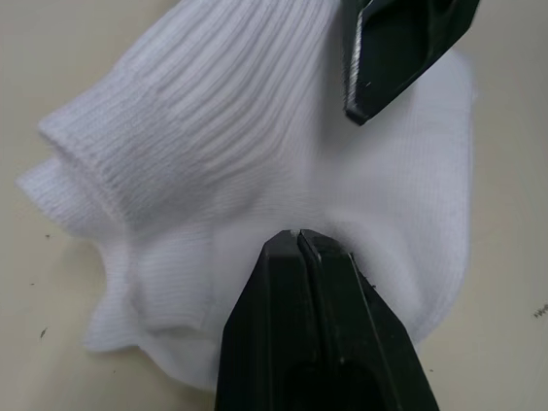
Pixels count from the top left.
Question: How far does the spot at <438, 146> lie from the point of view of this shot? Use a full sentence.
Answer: The range from the camera to the spot at <438, 146> is 9.4 centimeters.

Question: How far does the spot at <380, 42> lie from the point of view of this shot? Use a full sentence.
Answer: The range from the camera to the spot at <380, 42> is 7.9 centimeters.

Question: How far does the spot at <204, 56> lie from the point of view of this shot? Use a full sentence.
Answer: The range from the camera to the spot at <204, 56> is 7.5 centimeters.

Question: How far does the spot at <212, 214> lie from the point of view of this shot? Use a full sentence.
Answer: The range from the camera to the spot at <212, 214> is 9.1 centimeters.

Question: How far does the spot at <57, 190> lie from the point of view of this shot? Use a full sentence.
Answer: The range from the camera to the spot at <57, 190> is 6.6 centimeters.

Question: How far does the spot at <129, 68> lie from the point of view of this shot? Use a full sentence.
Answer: The range from the camera to the spot at <129, 68> is 6.8 centimeters.

